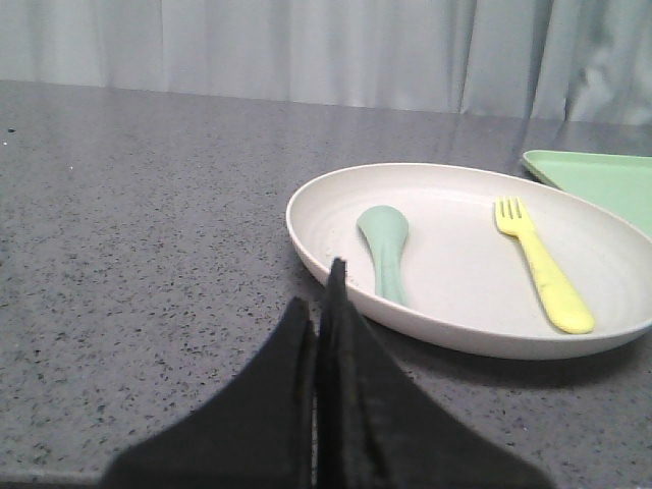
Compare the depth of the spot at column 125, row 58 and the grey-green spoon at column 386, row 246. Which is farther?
The spot at column 125, row 58.
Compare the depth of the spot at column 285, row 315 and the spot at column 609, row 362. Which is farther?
The spot at column 609, row 362.
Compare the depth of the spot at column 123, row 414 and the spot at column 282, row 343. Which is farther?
The spot at column 123, row 414.
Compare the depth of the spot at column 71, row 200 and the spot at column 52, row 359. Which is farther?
The spot at column 71, row 200.
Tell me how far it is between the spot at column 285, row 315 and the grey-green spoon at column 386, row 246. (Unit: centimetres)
~21.1 cm.
